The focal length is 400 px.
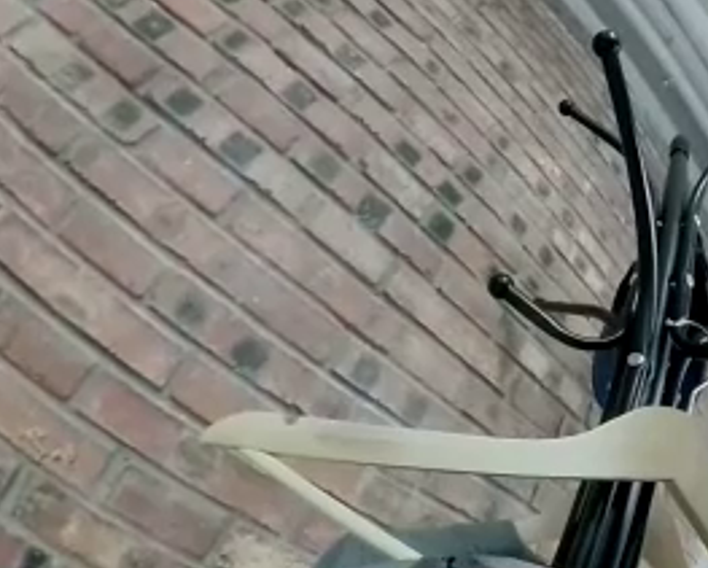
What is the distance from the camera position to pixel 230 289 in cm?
43.4

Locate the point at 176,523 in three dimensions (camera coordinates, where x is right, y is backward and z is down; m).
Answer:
(-0.181, -0.345, 0.220)

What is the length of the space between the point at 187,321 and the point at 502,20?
0.876 meters

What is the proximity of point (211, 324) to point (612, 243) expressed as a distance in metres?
0.777

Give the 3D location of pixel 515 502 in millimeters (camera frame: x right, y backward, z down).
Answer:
(224, -492, 310)

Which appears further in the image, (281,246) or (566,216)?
(566,216)

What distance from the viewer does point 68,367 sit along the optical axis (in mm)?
354

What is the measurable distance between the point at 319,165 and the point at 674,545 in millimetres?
540

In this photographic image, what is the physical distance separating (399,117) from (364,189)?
14.7 cm

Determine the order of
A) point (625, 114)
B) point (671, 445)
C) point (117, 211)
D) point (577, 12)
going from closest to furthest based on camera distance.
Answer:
point (671, 445), point (625, 114), point (117, 211), point (577, 12)

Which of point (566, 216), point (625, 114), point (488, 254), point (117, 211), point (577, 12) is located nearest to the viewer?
point (625, 114)

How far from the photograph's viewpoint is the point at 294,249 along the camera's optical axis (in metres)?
0.475

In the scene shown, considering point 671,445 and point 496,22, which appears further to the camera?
point 496,22

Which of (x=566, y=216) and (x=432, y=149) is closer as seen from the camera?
(x=432, y=149)

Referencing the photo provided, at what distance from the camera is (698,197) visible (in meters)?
0.325

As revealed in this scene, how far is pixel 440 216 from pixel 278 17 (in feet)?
1.215

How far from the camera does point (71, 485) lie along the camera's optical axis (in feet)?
1.058

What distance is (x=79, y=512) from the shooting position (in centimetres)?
31.7

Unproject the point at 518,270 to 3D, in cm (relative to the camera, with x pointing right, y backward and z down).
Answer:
(25.7, -61.2, -2.7)

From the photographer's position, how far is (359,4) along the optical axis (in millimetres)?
631

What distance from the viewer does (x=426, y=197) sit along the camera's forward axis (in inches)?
22.61

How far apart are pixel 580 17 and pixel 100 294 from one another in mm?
1357

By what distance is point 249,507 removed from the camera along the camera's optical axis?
0.374 m
